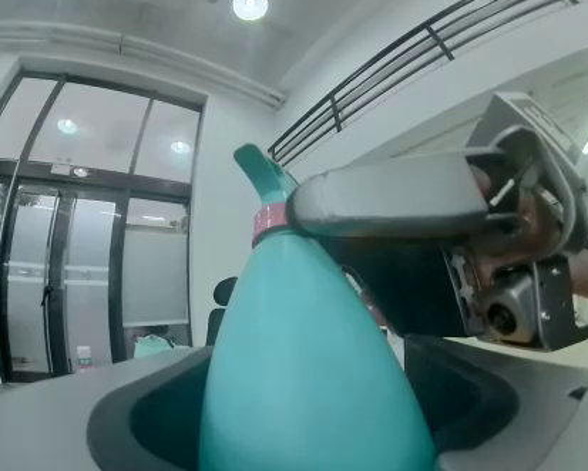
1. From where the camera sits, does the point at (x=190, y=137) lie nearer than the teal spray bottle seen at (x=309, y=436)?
nope
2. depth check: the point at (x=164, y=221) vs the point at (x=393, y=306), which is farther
the point at (x=164, y=221)
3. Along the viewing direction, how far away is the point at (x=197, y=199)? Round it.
about 9 ft
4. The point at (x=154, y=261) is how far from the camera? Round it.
about 8 ft
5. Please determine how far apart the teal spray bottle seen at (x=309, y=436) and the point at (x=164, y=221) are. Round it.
about 10 ft
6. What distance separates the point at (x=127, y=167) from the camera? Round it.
about 8 ft
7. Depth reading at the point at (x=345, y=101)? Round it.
about 8 ft
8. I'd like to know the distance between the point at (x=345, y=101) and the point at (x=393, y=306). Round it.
about 10 ft
